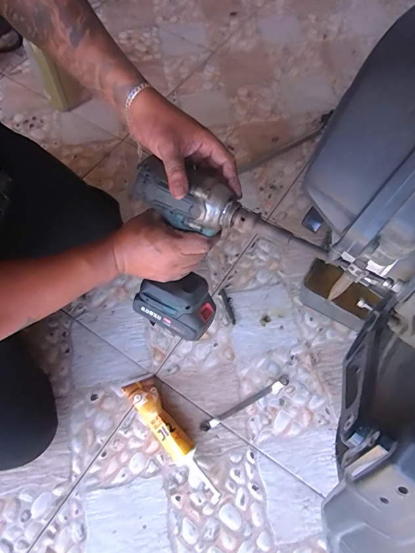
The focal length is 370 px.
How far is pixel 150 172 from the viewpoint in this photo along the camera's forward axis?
1.424ft

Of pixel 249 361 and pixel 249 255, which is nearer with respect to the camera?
pixel 249 361

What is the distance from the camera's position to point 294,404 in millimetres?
631

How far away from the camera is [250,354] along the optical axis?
26.42 inches

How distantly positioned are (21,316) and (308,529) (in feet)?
1.698

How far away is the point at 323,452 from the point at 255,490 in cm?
12.8

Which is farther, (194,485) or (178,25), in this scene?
(178,25)

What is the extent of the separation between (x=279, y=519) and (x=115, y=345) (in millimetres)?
387

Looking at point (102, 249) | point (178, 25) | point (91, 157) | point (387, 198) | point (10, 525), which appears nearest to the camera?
point (387, 198)

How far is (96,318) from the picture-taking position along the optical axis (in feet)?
2.283

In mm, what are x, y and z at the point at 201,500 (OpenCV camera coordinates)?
(-9, 347, 569)

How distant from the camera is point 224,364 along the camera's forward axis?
2.166 feet

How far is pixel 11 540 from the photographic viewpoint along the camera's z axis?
0.544 meters

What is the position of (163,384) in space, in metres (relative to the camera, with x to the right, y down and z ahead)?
(-0.076, 0.189, 0.643)

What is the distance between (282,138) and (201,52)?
36.4 centimetres

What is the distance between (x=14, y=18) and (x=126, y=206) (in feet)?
1.394

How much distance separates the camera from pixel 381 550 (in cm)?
25.8

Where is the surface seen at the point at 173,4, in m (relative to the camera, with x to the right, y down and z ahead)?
(-0.103, -0.828, 1.121)

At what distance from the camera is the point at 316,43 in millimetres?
1058

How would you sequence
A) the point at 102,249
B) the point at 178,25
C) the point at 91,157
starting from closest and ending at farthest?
the point at 102,249, the point at 91,157, the point at 178,25

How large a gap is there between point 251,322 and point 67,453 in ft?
1.253

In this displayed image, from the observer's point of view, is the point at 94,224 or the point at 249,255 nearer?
the point at 94,224

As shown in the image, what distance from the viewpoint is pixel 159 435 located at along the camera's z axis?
58.7cm
